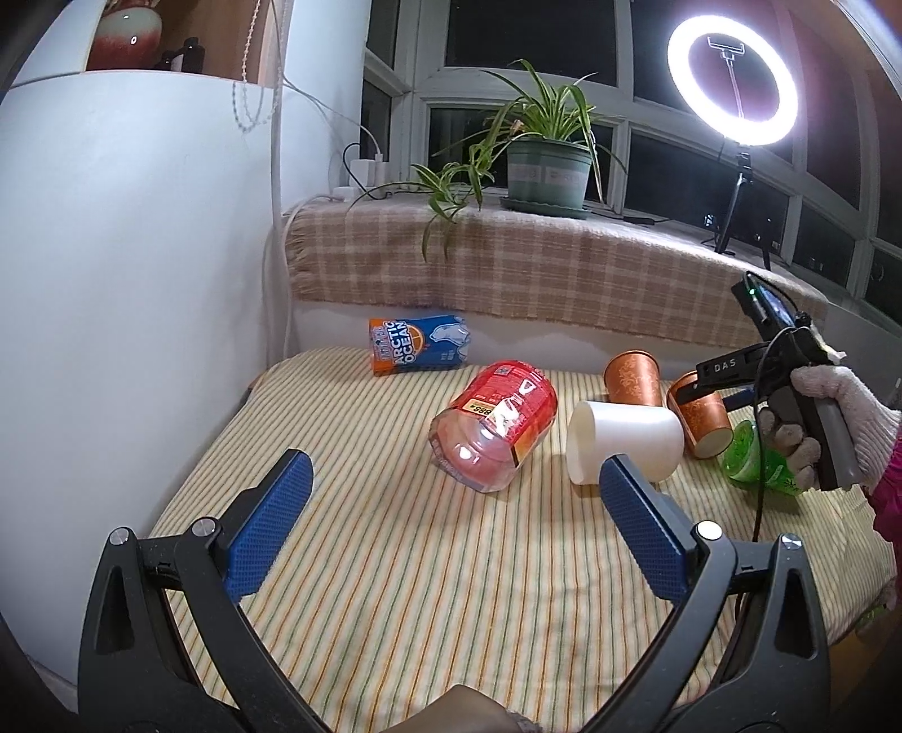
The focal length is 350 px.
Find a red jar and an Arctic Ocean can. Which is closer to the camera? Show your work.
Red jar: at (496, 428), depth ≈ 24.1 cm
Arctic Ocean can: at (417, 344), depth ≈ 41.2 cm
Comparison: 24.1 < 41.2
Answer: red jar
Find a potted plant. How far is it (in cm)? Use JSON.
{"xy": [547, 164], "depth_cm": 43.3}
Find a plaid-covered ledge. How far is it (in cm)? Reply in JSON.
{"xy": [507, 270], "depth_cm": 42.0}
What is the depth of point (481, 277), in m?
0.43
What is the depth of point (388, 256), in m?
0.43
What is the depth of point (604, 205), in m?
1.02
